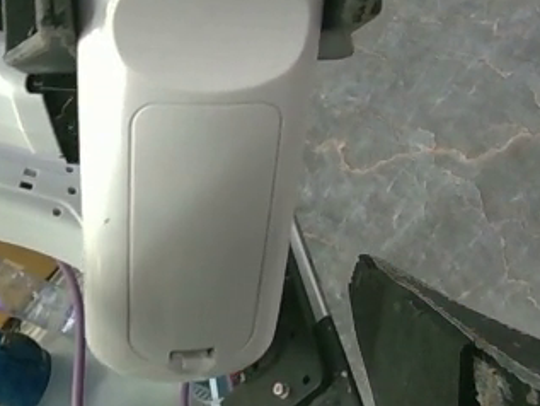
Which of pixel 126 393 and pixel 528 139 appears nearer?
pixel 528 139

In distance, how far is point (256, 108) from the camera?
11.8cm

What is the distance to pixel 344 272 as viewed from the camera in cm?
48.5

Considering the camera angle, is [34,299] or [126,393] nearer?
[126,393]

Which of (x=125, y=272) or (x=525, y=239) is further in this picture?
(x=525, y=239)

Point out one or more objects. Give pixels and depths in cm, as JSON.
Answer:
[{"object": "remote control", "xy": [201, 34], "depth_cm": 11.0}]

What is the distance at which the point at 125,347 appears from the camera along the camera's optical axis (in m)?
0.142

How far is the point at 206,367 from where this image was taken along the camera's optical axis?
14.8cm

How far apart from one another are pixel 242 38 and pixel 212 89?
0.010 m

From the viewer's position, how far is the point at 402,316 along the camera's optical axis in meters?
0.122

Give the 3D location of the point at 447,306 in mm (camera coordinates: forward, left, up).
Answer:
(117, -29, -17)

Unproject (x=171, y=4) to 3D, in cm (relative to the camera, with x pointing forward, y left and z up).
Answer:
(10.6, 1.6, 3.2)

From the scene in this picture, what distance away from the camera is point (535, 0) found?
463 millimetres

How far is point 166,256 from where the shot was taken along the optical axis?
0.429 ft

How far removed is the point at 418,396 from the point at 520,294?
0.282 meters

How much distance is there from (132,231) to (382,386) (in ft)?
0.185

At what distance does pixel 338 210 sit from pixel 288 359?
121 millimetres

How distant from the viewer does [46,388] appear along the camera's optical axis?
2.575 feet
